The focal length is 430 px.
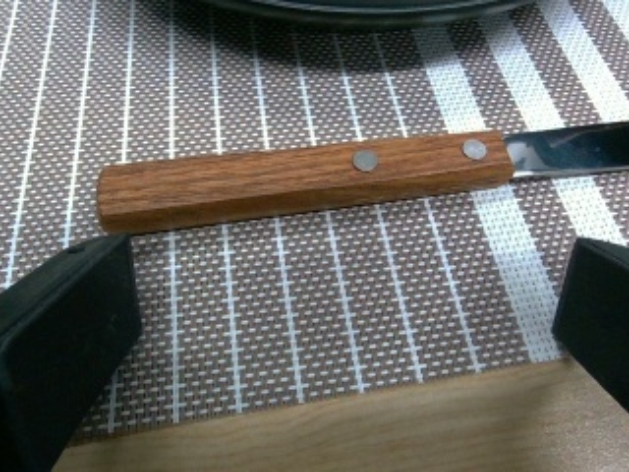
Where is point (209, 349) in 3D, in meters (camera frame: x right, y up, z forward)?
(-0.023, -0.025, 0.092)

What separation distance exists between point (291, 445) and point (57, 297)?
52mm

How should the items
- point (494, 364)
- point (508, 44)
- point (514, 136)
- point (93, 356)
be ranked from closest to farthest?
point (93, 356) → point (494, 364) → point (514, 136) → point (508, 44)

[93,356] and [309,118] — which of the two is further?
[309,118]

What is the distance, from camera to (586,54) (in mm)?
134

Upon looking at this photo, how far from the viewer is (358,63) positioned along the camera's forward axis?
13.0cm

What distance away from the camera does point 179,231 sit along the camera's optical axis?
10.4 cm

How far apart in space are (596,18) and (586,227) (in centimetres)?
8.1

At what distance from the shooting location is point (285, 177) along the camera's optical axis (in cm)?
9.8

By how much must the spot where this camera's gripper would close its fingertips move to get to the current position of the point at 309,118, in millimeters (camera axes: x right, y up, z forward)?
(-9, 41, 7)

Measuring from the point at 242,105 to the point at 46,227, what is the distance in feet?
0.199

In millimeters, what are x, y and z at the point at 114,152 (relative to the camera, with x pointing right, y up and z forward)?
(-54, 23, 114)

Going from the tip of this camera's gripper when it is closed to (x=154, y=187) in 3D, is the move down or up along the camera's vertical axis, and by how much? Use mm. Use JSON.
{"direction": "up", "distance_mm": 18}

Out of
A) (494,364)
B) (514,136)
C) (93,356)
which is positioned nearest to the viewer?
(93,356)

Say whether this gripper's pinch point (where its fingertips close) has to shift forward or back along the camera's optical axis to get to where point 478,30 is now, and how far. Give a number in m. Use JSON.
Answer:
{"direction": "forward", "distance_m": 0.023}

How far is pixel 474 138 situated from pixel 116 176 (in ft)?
0.279

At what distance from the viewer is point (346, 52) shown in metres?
0.132

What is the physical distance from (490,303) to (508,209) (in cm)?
2.6

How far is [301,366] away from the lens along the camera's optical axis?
0.091 m

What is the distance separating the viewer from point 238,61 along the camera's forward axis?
12.9 cm

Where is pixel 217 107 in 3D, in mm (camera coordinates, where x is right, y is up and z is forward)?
(-28, 37, 121)

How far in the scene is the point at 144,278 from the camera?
9.9 centimetres

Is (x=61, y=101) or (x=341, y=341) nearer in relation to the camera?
(x=341, y=341)

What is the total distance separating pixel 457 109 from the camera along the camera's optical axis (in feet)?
0.403

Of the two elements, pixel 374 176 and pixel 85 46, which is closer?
pixel 374 176

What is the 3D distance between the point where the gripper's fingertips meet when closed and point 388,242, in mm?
15

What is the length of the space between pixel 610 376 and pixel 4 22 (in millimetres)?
188
